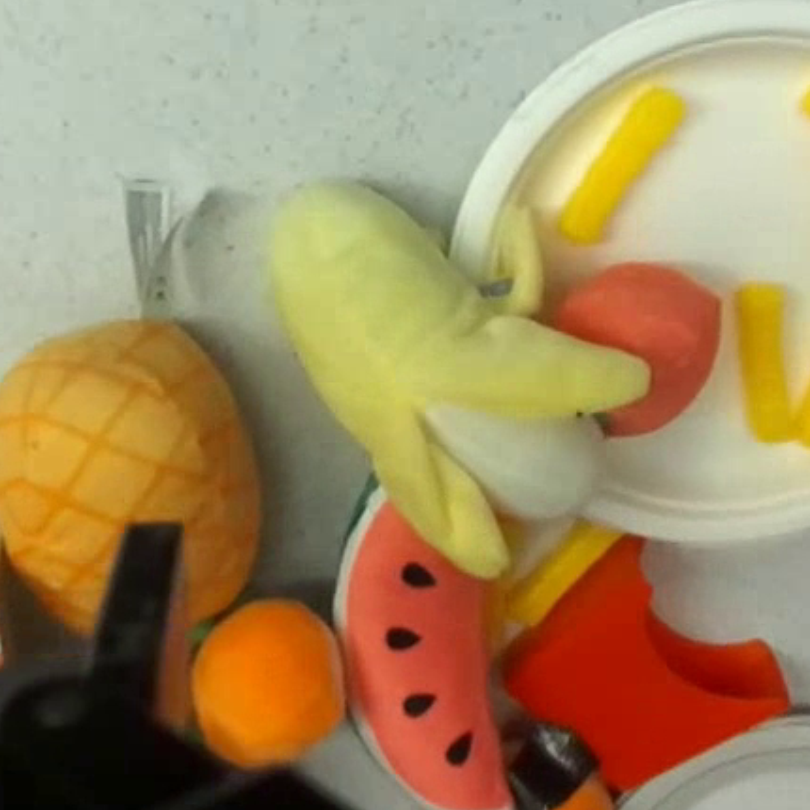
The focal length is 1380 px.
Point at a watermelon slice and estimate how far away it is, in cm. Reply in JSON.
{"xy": [422, 680], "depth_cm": 44.5}
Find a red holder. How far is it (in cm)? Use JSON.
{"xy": [633, 669], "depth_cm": 46.3}
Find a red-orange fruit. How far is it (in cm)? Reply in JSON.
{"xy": [652, 343], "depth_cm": 39.1}
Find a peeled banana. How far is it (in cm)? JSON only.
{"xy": [368, 306], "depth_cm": 38.8}
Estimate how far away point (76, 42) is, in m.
0.424
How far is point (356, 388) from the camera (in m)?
0.392
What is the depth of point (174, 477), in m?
0.395
